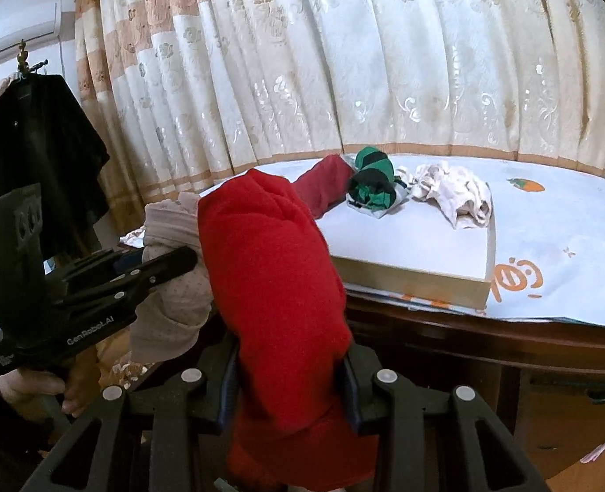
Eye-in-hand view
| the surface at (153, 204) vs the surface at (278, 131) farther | surface at (278, 131) |
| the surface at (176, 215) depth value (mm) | 185 |
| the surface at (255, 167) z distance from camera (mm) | 944 |
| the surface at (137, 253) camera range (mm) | 189 |
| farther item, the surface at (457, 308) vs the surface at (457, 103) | surface at (457, 103) |
